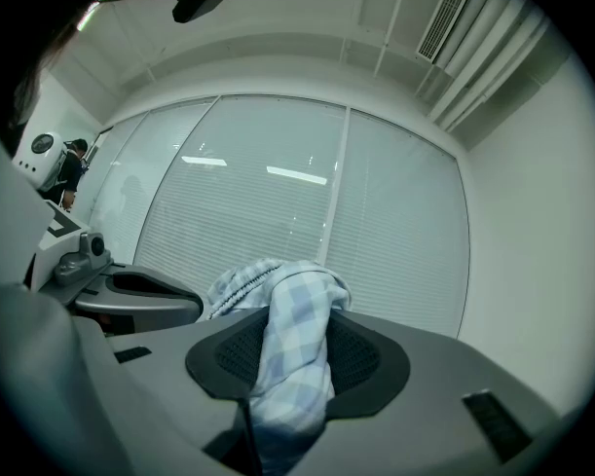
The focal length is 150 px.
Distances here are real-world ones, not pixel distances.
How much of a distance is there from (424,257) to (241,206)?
97.7 centimetres

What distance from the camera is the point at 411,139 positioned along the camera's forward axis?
0.787m

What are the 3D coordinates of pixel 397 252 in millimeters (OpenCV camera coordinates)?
(492, 74, 640)

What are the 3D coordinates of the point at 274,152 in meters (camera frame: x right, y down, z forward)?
(-0.129, -0.472, 0.735)

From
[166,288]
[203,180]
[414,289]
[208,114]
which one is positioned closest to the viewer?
[166,288]

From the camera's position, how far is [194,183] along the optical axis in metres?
0.692

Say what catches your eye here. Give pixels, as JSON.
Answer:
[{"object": "pale blue checked garment", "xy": [300, 298]}]

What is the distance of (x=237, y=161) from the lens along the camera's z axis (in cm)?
72.1

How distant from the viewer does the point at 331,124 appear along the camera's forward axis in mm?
786

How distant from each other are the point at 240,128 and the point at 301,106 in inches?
17.75

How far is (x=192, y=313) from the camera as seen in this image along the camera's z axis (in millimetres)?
101

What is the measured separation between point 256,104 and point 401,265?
53.96 inches

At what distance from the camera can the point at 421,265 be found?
62.7 centimetres

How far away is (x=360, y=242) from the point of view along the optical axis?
0.649m

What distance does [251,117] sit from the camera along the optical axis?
788 mm

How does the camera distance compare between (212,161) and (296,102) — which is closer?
(212,161)

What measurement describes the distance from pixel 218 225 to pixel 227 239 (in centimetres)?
8.8
